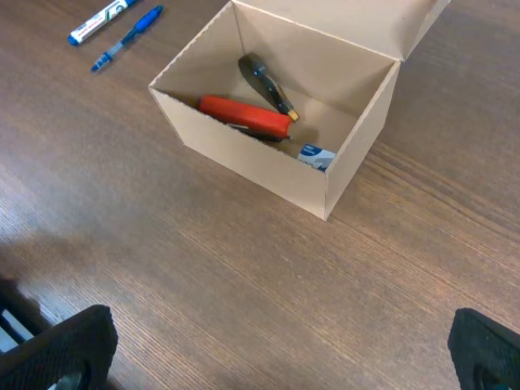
Where is the tan flap lid @ (385, 25) left-right relative to the gripper fingers, and how far?
right 0.097 m
In the wrist-mounted camera's frame, is an up or a down shift needed to point at the tan flap lid @ (385, 25)?
up
Distance of the tan flap lid @ (385, 25) from the lens?
0.341 m
